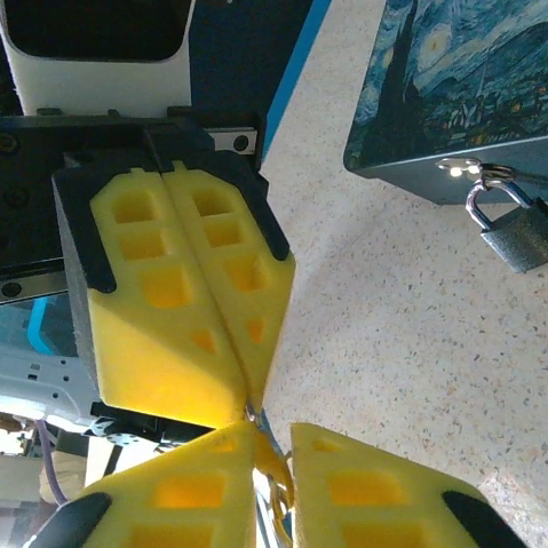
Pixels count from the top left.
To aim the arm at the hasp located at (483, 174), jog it 3.9 in to the right and 0.9 in up.
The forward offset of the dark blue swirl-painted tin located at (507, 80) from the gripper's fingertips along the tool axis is 4.8 in.
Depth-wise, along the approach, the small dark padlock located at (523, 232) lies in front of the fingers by 5.1 in.
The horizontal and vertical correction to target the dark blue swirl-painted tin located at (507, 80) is 3.6 in to the right and 2.5 in up.
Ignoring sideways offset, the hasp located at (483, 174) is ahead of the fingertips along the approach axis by 5.5 in.
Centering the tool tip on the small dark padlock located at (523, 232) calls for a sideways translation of 4.7 in to the right.
